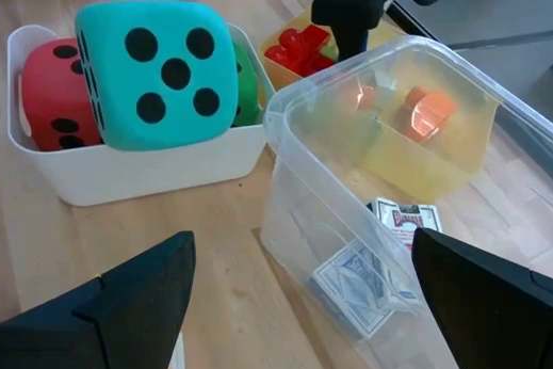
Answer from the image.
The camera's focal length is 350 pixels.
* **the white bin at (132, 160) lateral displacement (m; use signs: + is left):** 0.118
